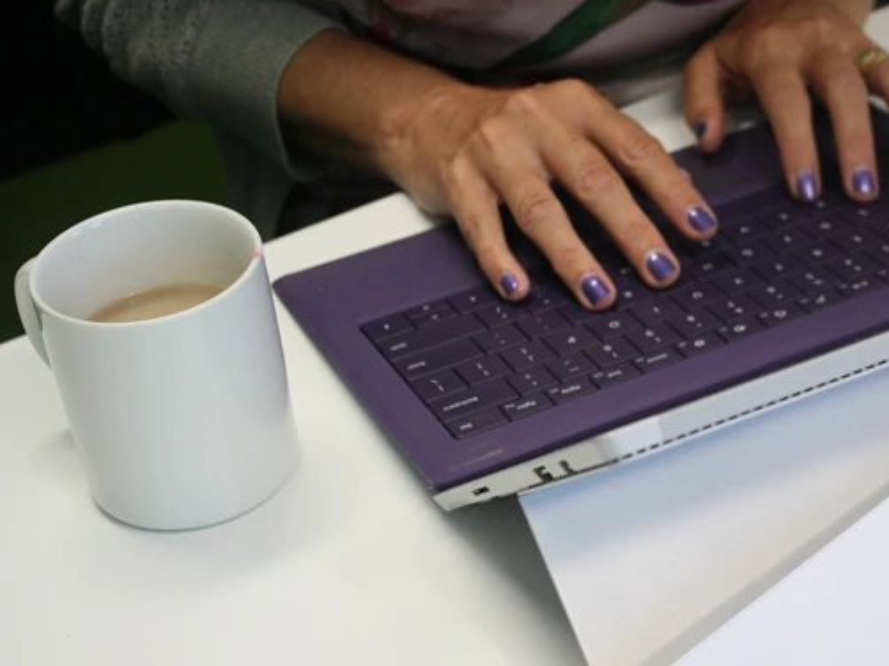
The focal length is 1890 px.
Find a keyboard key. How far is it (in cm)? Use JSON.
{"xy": [427, 337], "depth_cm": 65.3}
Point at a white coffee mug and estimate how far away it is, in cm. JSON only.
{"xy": [167, 371], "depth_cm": 55.5}
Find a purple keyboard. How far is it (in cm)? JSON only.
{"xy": [686, 316], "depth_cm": 65.1}
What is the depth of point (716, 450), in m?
0.61
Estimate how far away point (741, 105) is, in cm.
80.8
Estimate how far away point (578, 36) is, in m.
0.85
